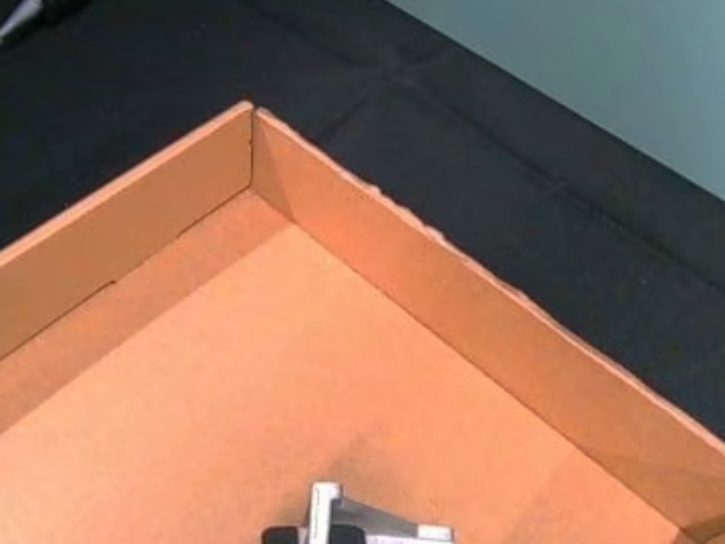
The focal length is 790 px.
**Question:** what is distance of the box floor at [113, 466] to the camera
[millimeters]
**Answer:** The camera is 226 millimeters from the box floor at [113, 466].

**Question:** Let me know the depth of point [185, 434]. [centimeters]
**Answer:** I'd estimate 23.6 centimeters.

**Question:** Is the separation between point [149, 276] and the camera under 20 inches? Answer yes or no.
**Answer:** yes

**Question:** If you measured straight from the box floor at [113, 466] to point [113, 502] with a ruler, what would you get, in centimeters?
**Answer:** approx 1.1 centimeters

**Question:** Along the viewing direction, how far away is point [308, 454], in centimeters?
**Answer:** It's 23.9 centimeters away.

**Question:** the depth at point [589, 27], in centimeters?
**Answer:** Roughly 64.4 centimeters.

